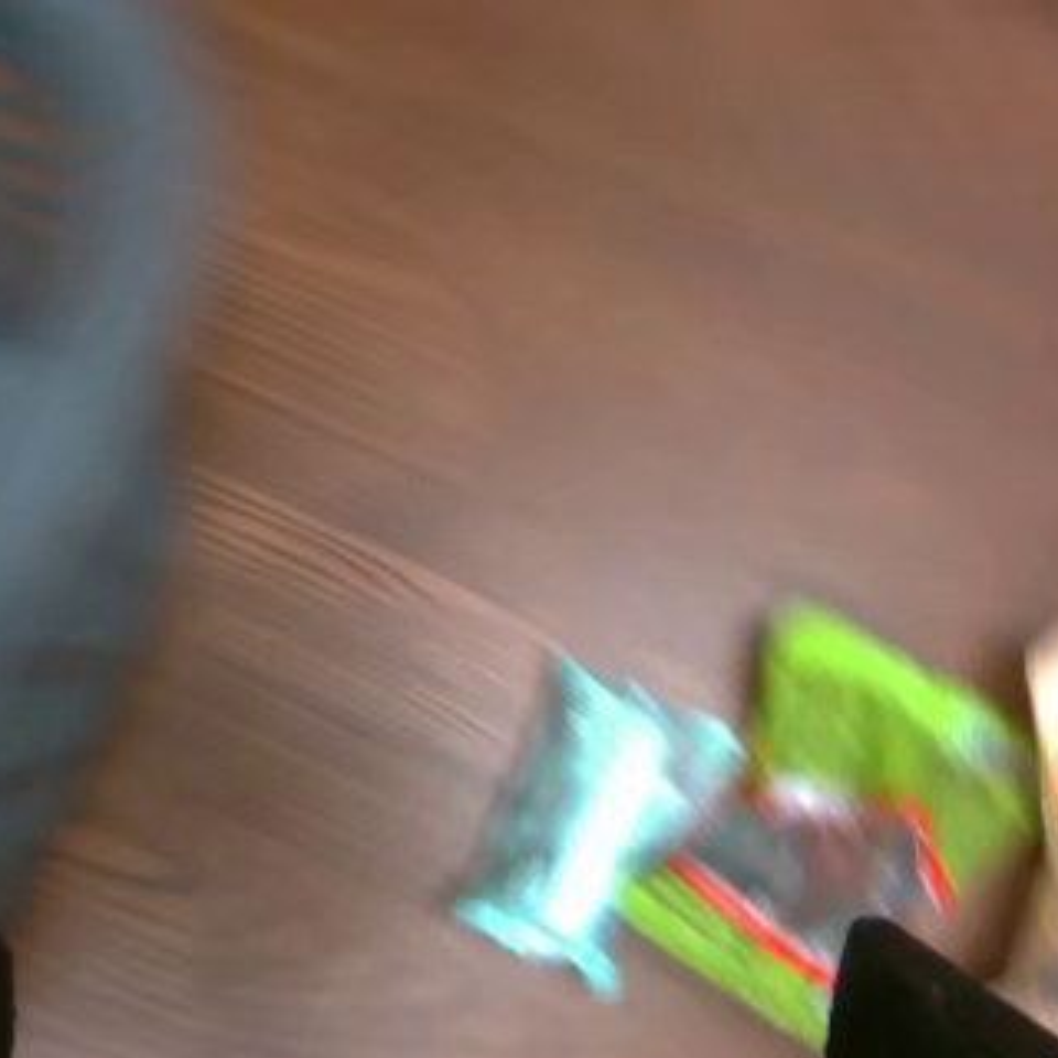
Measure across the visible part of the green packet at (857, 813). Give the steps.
Real size ~ 15.6 cm
Endpoints: (752, 1004), (935, 674)
Size in the image = sqrt((935 - 752)**2 + (1004 - 674)**2) = 377 px
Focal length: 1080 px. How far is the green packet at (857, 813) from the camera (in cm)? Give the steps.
Distance = focal length * real size / size in the image = 1080 * 15.6 / 377 = 44.7 cm
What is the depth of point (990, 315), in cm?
50.3
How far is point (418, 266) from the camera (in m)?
0.498
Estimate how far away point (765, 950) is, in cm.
41.8
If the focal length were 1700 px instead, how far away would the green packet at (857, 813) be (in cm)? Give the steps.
Distance = focal length * real size / size in the image = 1700 * 15.6 / 377 = 70.3 cm
